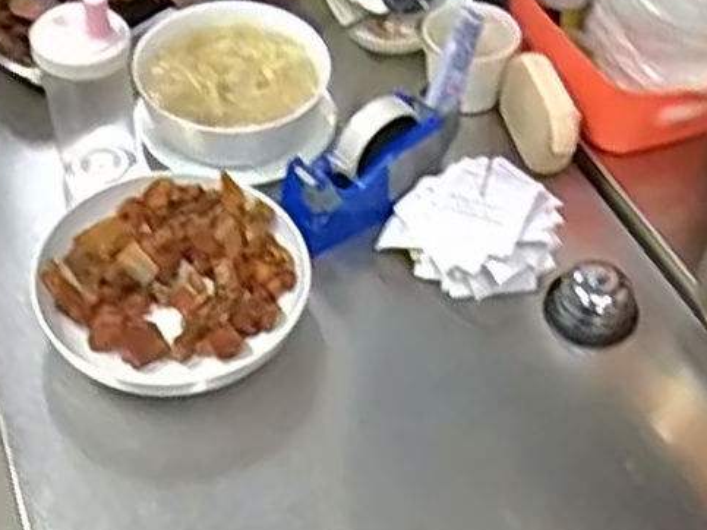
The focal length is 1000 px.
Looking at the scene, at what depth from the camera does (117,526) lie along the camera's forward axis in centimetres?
74.4

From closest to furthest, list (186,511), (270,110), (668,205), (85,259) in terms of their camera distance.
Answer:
(186,511)
(85,259)
(270,110)
(668,205)

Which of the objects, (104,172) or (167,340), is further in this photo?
(104,172)

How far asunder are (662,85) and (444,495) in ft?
1.464

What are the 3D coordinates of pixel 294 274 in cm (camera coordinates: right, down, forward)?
(-5.0, 0.8, 85.6)

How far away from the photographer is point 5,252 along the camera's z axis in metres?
0.948

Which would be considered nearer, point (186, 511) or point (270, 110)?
point (186, 511)

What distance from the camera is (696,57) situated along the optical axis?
3.011ft

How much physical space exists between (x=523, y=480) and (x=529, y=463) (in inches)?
0.65

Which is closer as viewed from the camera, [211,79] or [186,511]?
[186,511]

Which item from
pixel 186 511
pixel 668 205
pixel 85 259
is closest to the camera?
pixel 186 511

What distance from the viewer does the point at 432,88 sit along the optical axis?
95.0cm

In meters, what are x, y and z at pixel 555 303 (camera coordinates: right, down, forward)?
(0.177, 0.034, 0.889)

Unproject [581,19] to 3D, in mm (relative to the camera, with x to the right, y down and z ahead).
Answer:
(234, -251, 1032)

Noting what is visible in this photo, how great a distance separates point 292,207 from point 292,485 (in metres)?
0.254

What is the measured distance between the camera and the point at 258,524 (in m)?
0.756

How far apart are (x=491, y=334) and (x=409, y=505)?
0.184m

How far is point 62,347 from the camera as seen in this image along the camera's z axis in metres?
0.814

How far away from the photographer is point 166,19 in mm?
1007

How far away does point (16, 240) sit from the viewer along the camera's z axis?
95.6 centimetres

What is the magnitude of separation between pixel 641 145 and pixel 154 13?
0.516m

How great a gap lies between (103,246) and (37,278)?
0.268ft

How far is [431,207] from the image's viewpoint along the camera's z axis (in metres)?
0.898
